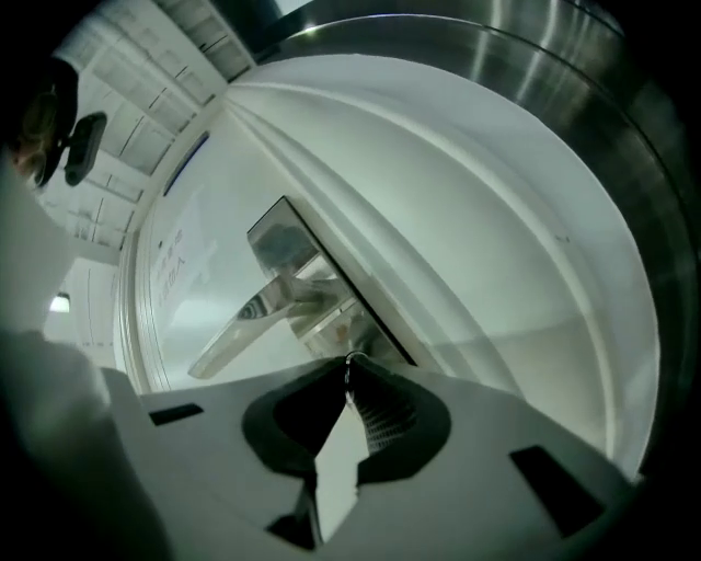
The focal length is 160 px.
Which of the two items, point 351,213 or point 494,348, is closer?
point 494,348

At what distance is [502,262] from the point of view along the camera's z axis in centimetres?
7.6

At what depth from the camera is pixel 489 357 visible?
79mm

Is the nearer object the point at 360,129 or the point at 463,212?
the point at 463,212

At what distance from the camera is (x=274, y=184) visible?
192 mm

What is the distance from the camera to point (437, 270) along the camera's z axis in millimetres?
93

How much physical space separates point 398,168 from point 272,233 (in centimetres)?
14.3

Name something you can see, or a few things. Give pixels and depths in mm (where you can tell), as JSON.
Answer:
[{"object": "small metal key", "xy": [347, 361]}, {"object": "lever", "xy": [257, 312], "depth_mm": 90}]

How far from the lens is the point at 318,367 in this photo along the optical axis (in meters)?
0.091

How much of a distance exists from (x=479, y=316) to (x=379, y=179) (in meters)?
0.111

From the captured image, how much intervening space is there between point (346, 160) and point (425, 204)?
0.075 meters

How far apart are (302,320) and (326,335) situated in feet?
0.084

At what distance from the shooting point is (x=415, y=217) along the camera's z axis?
97mm

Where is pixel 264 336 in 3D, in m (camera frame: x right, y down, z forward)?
(-0.093, 0.063, 0.162)

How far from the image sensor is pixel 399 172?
0.101 meters

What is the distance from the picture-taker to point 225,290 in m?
0.190

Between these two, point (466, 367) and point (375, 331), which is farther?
point (375, 331)

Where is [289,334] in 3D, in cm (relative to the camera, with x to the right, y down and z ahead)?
(-6.0, 5.6, 15.4)
